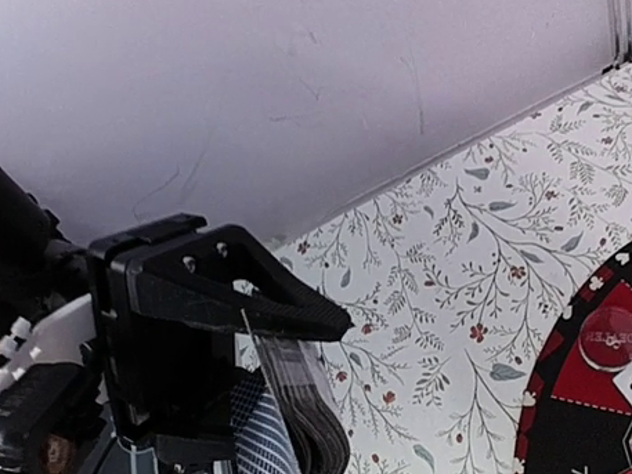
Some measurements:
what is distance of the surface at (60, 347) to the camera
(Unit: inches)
6.3 in or so.

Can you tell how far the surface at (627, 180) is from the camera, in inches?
I'd estimate 17.4 in.

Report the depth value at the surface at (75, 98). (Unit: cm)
Looks like 47.6 cm.

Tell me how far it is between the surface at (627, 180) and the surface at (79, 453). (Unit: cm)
Close to 54.3 cm.

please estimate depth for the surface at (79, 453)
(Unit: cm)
14.2 cm from the camera.

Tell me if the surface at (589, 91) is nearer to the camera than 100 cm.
yes

